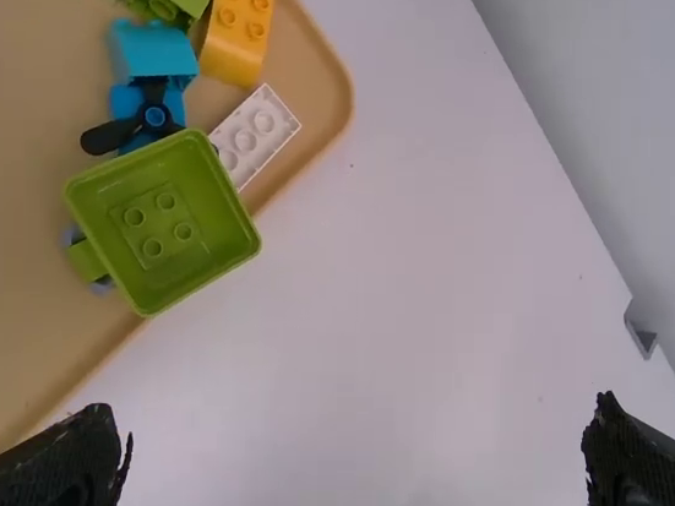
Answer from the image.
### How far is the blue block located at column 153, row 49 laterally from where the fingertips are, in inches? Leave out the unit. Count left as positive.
3.6

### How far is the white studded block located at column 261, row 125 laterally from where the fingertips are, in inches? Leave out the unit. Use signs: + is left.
1.9

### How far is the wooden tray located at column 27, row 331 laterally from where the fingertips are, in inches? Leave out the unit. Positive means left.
5.7

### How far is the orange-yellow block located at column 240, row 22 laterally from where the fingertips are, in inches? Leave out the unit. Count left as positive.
2.3

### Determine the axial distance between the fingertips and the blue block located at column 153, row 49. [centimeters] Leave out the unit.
17.4

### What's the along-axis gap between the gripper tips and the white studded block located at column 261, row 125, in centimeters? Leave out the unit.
20.7

